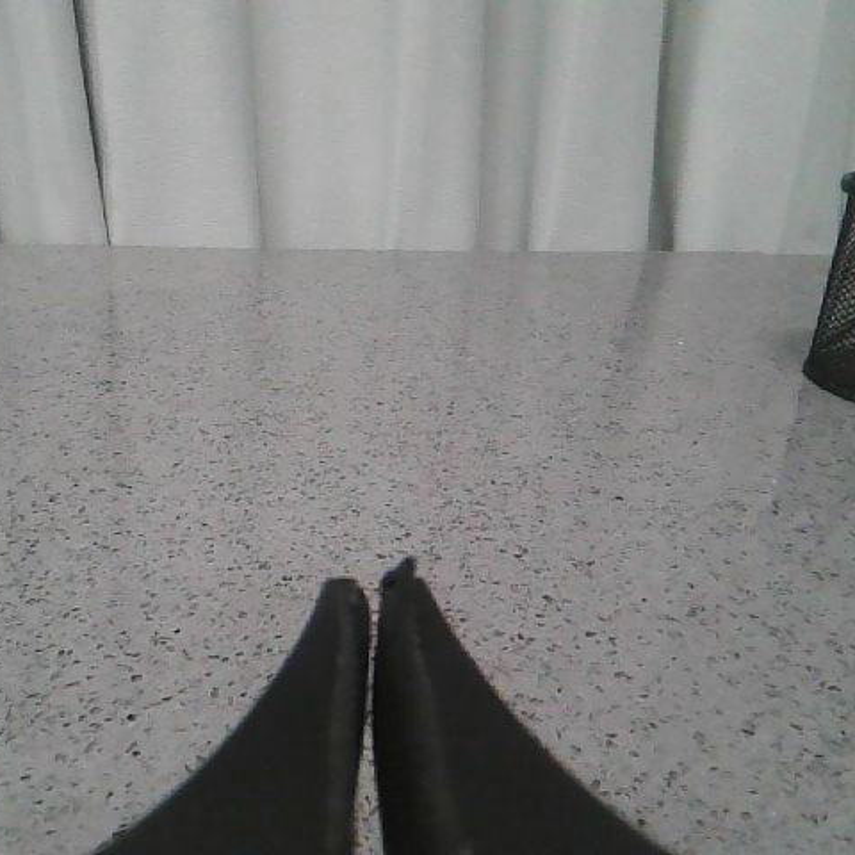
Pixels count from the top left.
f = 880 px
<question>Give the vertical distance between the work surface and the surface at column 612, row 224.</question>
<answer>19 mm</answer>
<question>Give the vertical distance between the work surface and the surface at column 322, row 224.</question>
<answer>17 mm</answer>
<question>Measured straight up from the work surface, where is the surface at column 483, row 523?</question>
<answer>0 mm</answer>
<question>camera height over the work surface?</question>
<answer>163 mm</answer>
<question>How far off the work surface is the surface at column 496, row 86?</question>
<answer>112 mm</answer>
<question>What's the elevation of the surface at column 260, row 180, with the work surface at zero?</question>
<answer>46 mm</answer>
